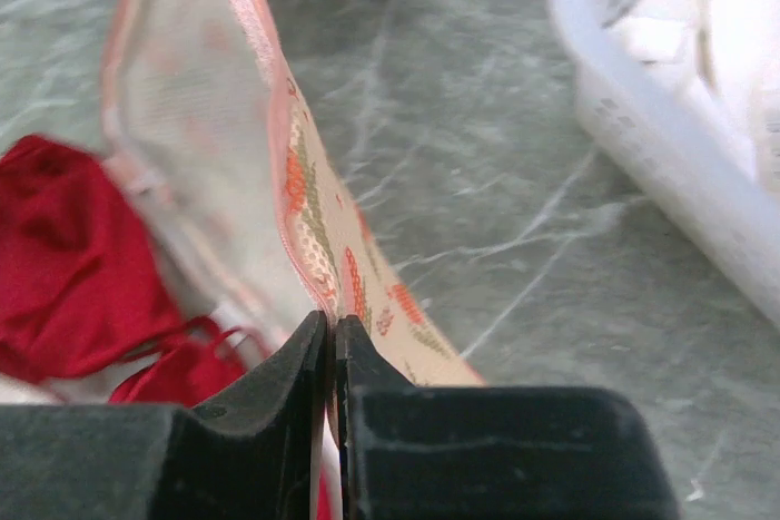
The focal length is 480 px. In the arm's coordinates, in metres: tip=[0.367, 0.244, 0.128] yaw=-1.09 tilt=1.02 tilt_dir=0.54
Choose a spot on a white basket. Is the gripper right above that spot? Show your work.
White basket: pixel (669, 128)
Where the gripper would land: (365, 330)
Error right in the image: about 0.113 m
Error up in the image: about 0.067 m
Image right, in the arm's axes = (cos(yaw), sin(yaw)) = (cos(-1.09), sin(-1.09)) = (0.462, -0.887)
Image up, in the arm's axes = (-sin(yaw), cos(yaw)) = (0.887, 0.462)
Move = error right * image right + error up * image up = 0.113 * (0.462, -0.887) + 0.067 * (0.887, 0.462) = (0.112, -0.069) m
Goal = tip + move = (0.367, 0.244) + (0.112, -0.069) = (0.479, 0.175) m
Distance to move = sqrt(0.112^2 + (-0.069)^2) = 0.132 m
Lined up (within 0.02 m)? 0.132 >= 0.02, so no
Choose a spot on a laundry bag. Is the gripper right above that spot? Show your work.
Laundry bag: pixel (220, 169)
Where the gripper would land: (365, 330)
Error right in the image: about -0.084 m
Error up in the image: about 0.094 m
Image right, in the arm's axes = (cos(yaw), sin(yaw)) = (cos(-1.09), sin(-1.09)) = (0.462, -0.887)
Image up, in the arm's axes = (-sin(yaw), cos(yaw)) = (0.887, 0.462)
Move = error right * image right + error up * image up = -0.084 * (0.462, -0.887) + 0.094 * (0.887, 0.462) = (0.045, 0.118) m
Goal = tip + move = (0.367, 0.244) + (0.045, 0.118) = (0.412, 0.362) m
Distance to move = sqrt(0.045^2 + 0.118^2) = 0.126 m
Lined up (within 0.02 m)? 0.126 >= 0.02, so no
